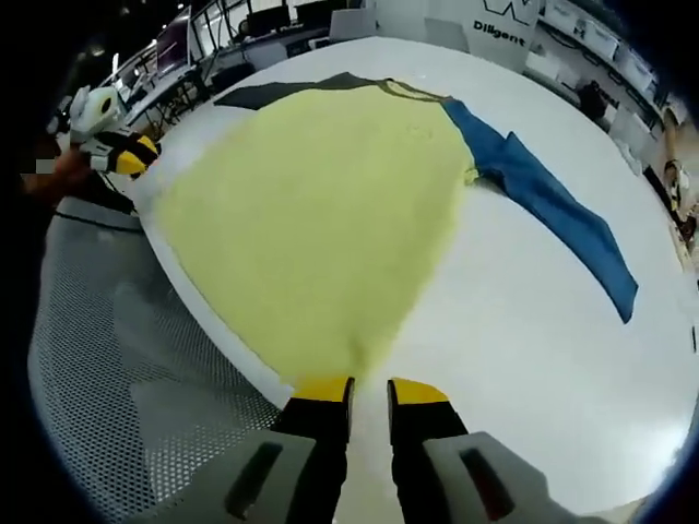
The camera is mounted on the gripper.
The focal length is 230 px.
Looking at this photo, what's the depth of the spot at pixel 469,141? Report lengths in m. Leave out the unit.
0.233
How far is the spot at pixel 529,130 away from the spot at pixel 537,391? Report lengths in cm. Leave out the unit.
40.7
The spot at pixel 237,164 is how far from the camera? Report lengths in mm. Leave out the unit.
237
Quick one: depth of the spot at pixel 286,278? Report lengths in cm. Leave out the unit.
17.3
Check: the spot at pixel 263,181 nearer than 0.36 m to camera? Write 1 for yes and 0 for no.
1
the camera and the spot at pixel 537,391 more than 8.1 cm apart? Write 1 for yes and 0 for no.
1
